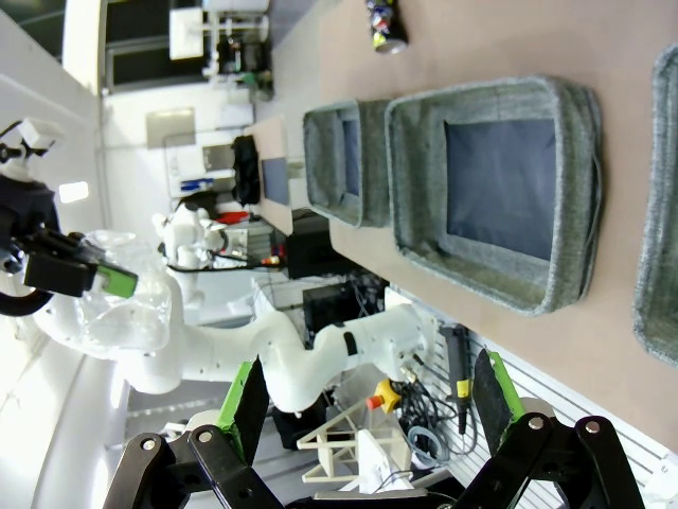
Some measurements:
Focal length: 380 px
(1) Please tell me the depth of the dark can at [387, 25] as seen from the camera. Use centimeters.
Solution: ~53.6 cm
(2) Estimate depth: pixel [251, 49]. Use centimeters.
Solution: ~503.3 cm
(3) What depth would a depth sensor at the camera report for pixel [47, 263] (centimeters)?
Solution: ~25.0 cm
